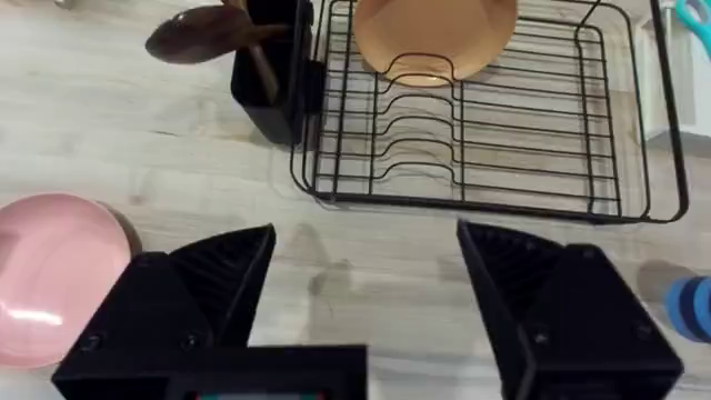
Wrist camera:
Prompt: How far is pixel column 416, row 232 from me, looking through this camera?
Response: 474 mm

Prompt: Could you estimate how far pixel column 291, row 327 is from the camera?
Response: 440 mm

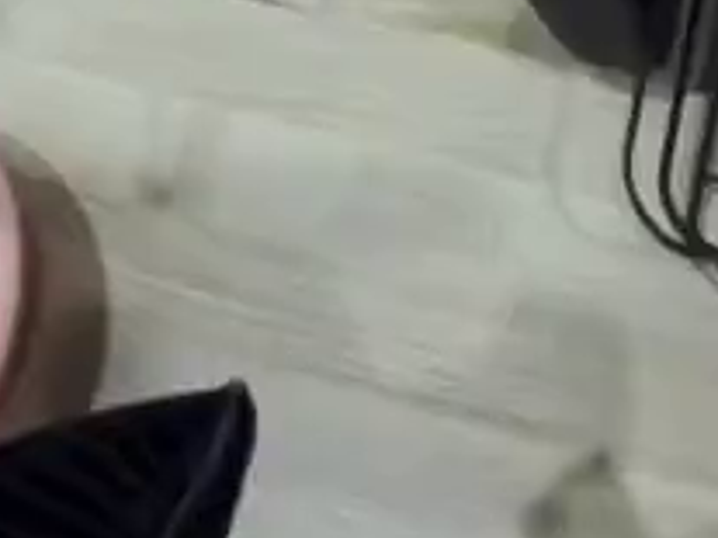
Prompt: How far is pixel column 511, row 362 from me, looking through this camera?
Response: 448 mm

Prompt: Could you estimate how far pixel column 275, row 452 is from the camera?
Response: 465 mm

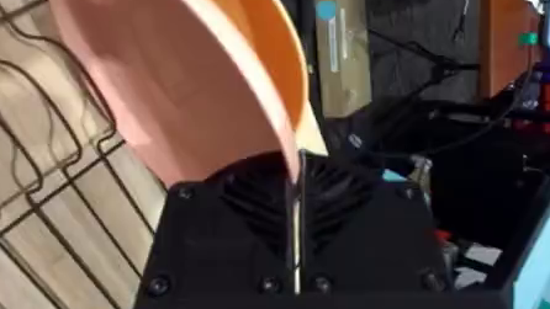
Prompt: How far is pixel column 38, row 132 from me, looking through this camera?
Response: 312 mm

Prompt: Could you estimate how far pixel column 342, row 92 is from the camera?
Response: 1989 mm

